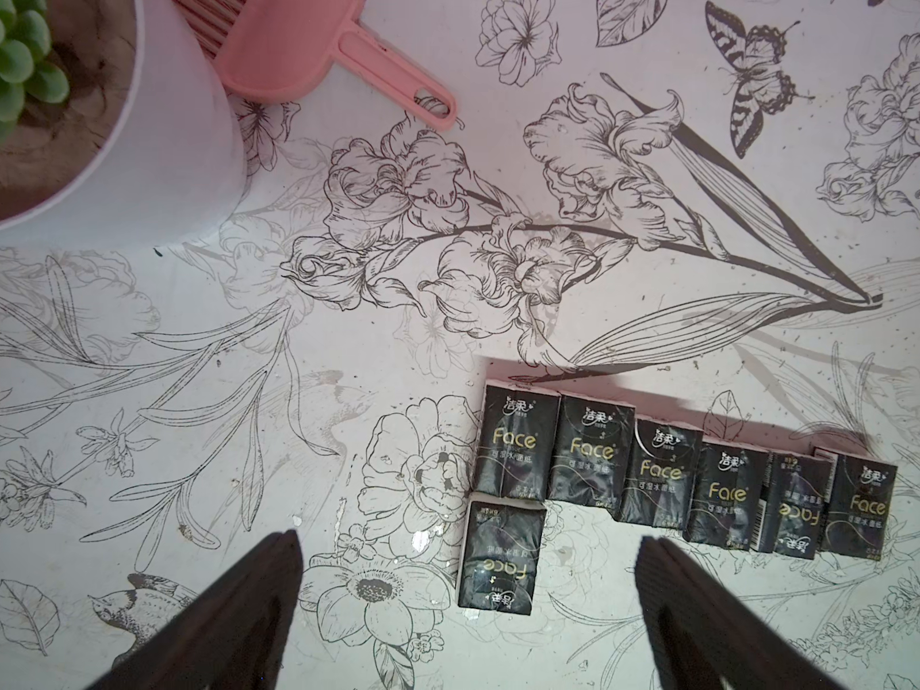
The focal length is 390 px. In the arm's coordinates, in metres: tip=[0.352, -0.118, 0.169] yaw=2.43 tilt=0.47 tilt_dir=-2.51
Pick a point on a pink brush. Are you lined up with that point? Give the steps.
Pink brush: at (272, 44)
Where the gripper would land: (446, 418)
Error right in the image ≈ -0.100 m
Error up in the image ≈ 0.212 m
Image right, in the arm's axes = (cos(yaw), sin(yaw)) = (cos(2.43), sin(2.43)) = (-0.757, 0.653)
Image up, in the arm's axes = (-sin(yaw), cos(yaw)) = (-0.653, -0.757)
Move = error right × image right + error up × image up = -0.100 × (-0.757, 0.653) + 0.212 × (-0.653, -0.757) = (-0.063, -0.226) m
Goal = tip + move = (0.352, -0.118) + (-0.063, -0.226) = (0.289, -0.344) m
Distance to move = √((-0.063)² + (-0.226)²) = 0.235 m
Lined up (within 0.02 m)? 0.235 ≥ 0.02, so no
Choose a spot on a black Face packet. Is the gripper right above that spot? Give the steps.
Black Face packet: at (667, 444)
Where the gripper would land: (446, 418)
Error right in the image ≈ 0.138 m
Error up in the image ≈ -0.014 m
Image right, in the arm's axes = (cos(yaw), sin(yaw)) = (cos(2.43), sin(2.43)) = (-0.757, 0.653)
Image up, in the arm's axes = (-sin(yaw), cos(yaw)) = (-0.653, -0.757)
Move = error right × image right + error up × image up = 0.138 × (-0.757, 0.653) + (-0.014) × (-0.653, -0.757) = (-0.095, 0.101) m
Goal = tip + move = (0.352, -0.118) + (-0.095, 0.101) = (0.257, -0.017) m
Distance to move = √((-0.095)² + 0.101²) = 0.139 m
Lined up (within 0.02 m)? 0.139 ≥ 0.02, so no
